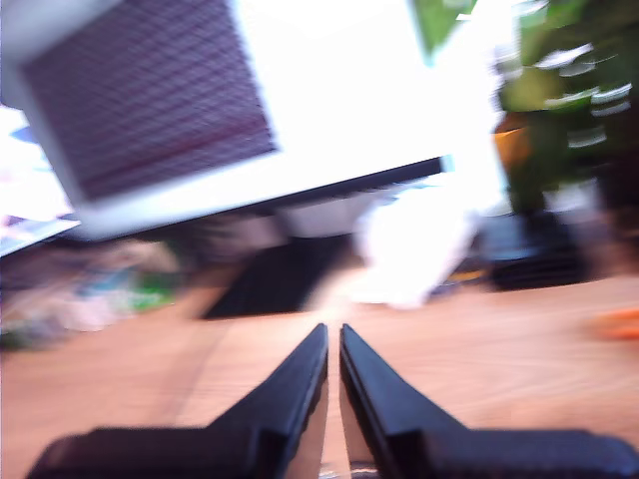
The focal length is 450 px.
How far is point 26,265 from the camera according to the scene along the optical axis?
2.826 ft

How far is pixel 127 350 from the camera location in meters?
0.589

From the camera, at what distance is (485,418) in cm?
29.6

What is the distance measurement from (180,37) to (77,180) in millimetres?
272

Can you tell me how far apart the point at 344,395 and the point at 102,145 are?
55.9 centimetres

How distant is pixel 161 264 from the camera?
744 mm

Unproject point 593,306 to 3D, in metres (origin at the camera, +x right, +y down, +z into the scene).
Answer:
(0.207, 0.052, 0.353)

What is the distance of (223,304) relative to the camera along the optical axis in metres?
0.594

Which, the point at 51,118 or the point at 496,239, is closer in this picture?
the point at 496,239

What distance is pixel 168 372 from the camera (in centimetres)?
50.1

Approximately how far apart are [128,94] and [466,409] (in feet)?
1.554

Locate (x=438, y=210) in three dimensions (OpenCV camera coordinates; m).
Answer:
(0.117, -0.031, 0.467)

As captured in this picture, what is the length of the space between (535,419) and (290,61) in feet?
1.152

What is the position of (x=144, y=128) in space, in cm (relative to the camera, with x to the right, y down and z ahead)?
(-21.0, -13.0, 52.9)

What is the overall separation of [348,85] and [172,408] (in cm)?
34.7

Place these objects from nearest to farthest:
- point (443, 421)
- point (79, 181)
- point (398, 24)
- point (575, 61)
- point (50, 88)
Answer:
point (443, 421) → point (575, 61) → point (398, 24) → point (50, 88) → point (79, 181)

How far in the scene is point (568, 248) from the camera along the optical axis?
1.288ft

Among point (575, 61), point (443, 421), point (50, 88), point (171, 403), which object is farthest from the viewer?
point (50, 88)

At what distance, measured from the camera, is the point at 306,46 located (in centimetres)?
41.3

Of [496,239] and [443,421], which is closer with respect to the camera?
[443,421]

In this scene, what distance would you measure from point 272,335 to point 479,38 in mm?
374

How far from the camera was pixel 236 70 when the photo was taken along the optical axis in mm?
450

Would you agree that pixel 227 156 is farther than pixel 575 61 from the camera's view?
Yes
